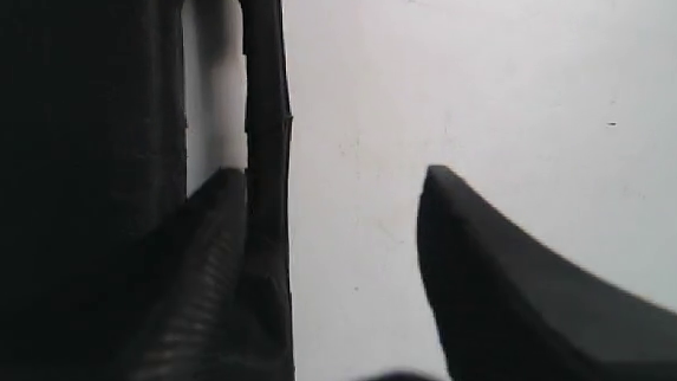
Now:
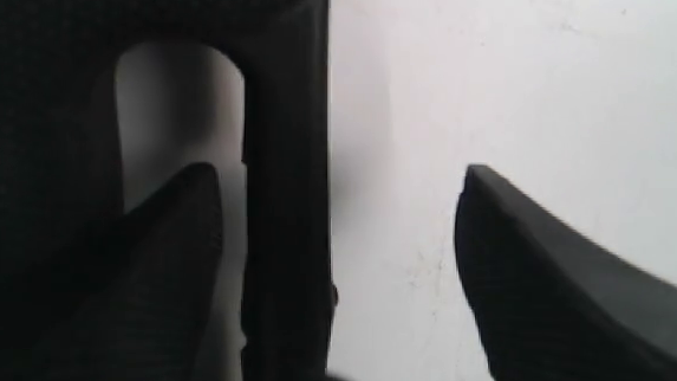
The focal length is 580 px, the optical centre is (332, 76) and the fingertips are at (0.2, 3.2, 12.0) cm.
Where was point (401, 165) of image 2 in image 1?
[327, 80]
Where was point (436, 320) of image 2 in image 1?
[359, 178]
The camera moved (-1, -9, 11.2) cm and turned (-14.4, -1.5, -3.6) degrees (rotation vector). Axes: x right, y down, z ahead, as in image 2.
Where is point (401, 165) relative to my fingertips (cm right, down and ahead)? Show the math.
In image 1: (327, 80)
Lens distortion: small
With the camera's turn undone = (327, 80) rotated by (14.4, 1.5, 3.6) degrees = (347, -68)
Parallax in y = -68 - 165 = -233 px
Pixels from centre = -68 - 76 = -144 px
Depth = (focal length × move down - pixels from centre × move ahead) / parallax = (580 × (-9) - (-144) × 11.2) / (-233) = (-5220 - (-1612.8)) / (-233) = -3607.2 / (-233) = 15.5 cm
Right of the camera = (x - centre x) × depth / focal length = (401 - 332) × 15.5 / 580 = 1.8 cm
Down from the camera = (y - centre y) × depth / focal length = (165 - 76) × 15.5 / 580 = 2.4 cm
Offset = (right, down, depth) - fingertips = (1.8, 2.4, 15.5) - (0.2, 3.2, 12.0) = (1.6, -0.8, 3.5) cm
Would closing now pinch that exact spot? no
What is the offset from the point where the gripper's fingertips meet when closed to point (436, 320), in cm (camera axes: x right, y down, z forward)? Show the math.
In image 1: (359, 178)
Lens distortion: small
With the camera's turn undone = (359, 178) rotated by (14.4, 1.5, 3.6) degrees = (372, 33)
Parallax in y = 33 - 320 = -287 px
Pixels from centre = 33 - 76 = -43 px
Depth = (focal length × move down - pixels from centre × move ahead) / parallax = (580 × (-9) - (-43) × 11.2) / (-287) = (-5220 - (-481.6)) / (-287) = -4738.4 / (-287) = 16.5 cm
Right of the camera ≈ 2.9 cm
Down from the camera ≈ 6.8 cm
Offset = (right, down, depth) - fingertips = (2.9, 6.8, 16.5) - (0.2, 3.2, 12.0) = (2.7, 3.6, 4.5) cm
Would closing now pinch that exact spot? no
